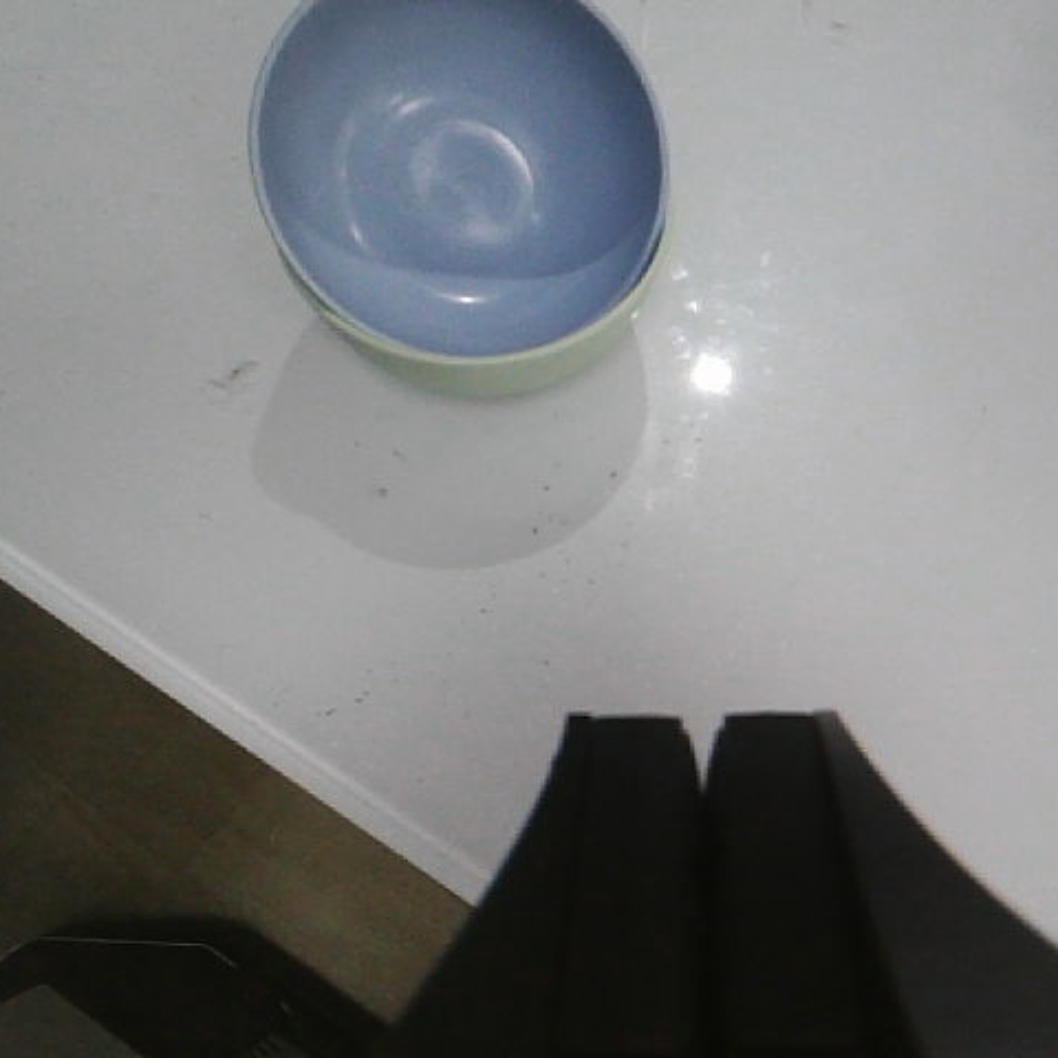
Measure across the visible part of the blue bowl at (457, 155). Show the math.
Physical size ~ 13.3 cm
Opposite edges: (256, 178), (664, 178)
Size in the image = 664 - 256 = 408 px
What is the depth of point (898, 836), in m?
0.091
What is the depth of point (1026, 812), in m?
0.354
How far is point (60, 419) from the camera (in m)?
0.392
